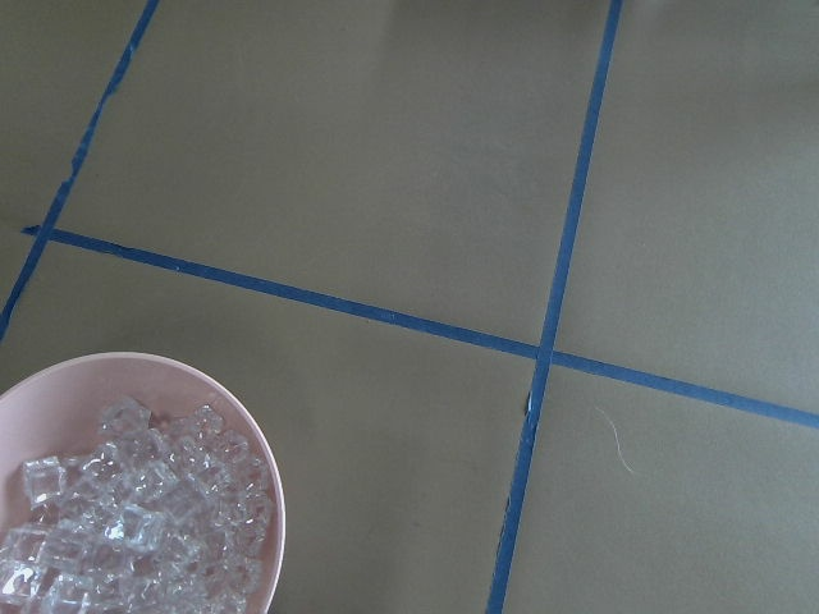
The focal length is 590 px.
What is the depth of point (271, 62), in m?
0.51
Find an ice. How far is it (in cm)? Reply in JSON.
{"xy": [44, 476], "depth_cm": 37.2}
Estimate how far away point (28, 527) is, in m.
0.36
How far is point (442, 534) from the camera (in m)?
0.41
